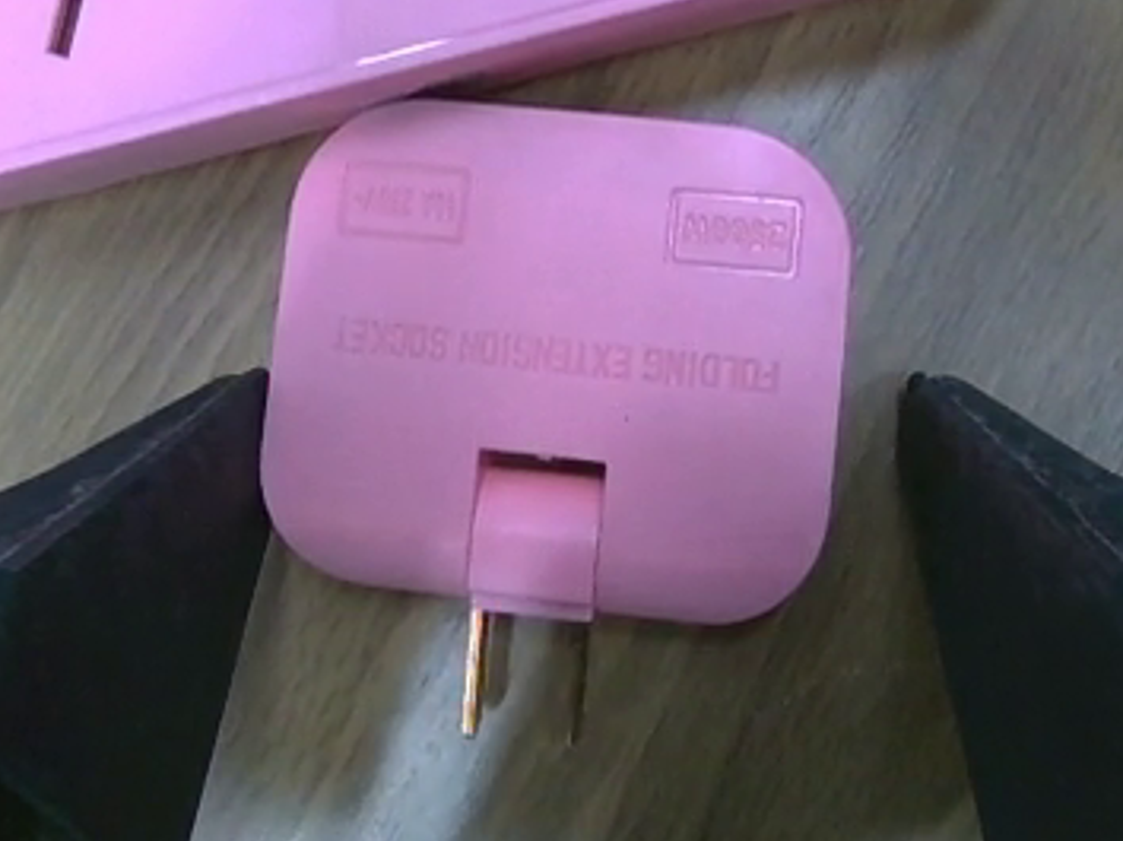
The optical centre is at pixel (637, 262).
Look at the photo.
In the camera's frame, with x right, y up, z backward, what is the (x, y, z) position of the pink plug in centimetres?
[-0.9, -1.1, -13.8]
